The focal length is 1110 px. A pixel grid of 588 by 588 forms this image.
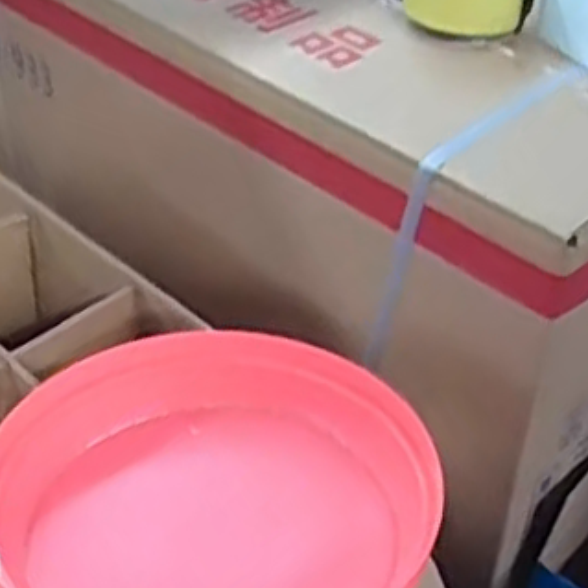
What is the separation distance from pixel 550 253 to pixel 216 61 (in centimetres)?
28.4

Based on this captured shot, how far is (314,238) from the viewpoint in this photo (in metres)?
0.776

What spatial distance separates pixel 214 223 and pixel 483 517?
0.988 ft

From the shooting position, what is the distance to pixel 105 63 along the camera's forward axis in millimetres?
891

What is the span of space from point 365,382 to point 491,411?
4.88 inches

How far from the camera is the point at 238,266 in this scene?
2.832 ft

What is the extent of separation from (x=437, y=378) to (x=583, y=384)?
0.098 meters

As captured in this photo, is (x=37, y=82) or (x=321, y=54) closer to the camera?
(x=321, y=54)

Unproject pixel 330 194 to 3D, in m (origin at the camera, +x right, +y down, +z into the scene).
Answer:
(0.025, -0.066, 0.744)

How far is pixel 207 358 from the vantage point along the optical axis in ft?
2.147

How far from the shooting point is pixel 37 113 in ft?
3.276

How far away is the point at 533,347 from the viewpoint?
0.670 metres

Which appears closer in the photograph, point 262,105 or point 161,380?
point 161,380

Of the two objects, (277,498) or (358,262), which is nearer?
(277,498)

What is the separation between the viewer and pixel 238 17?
82.5cm

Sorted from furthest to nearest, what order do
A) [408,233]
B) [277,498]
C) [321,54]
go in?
[321,54] > [408,233] > [277,498]

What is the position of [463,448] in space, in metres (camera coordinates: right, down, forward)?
(0.115, 0.105, 0.747)

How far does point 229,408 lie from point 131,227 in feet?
1.183

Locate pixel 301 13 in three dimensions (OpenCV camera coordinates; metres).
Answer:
(0.006, -0.202, 0.824)

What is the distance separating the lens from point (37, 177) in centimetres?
105.8

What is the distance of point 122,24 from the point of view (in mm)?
857

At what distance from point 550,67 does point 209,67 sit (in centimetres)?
23.9

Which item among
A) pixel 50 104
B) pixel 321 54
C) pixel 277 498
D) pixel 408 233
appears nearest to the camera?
pixel 277 498
